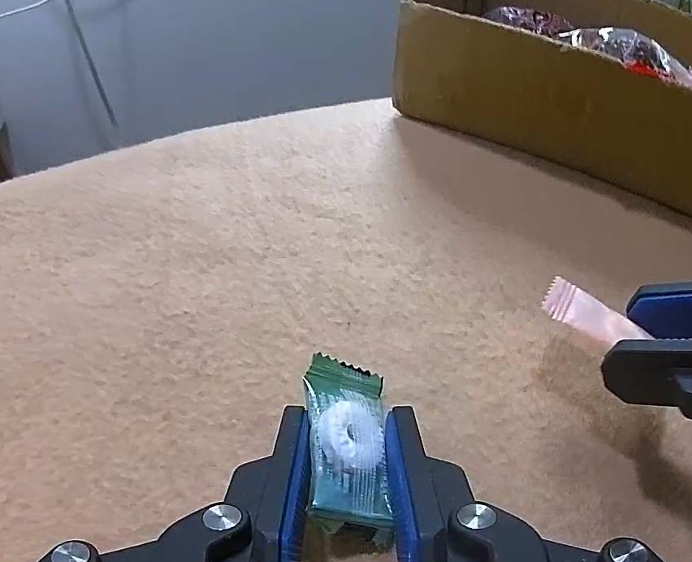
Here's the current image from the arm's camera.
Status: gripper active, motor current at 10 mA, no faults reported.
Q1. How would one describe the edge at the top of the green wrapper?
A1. The top edge of the green wrapper has a jagged, zigzag cut.

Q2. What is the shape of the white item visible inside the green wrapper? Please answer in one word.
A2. Ring

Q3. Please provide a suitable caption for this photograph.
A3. Two grippers hold small wrapped items above a tan surface, with a cardboard box in the background.

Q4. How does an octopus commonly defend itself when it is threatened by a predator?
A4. An octopus commonly releases a cloud of ink to confuse the predator while it escapes.

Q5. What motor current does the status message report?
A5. 10 mA

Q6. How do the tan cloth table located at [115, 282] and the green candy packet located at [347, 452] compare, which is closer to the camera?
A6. The green candy packet

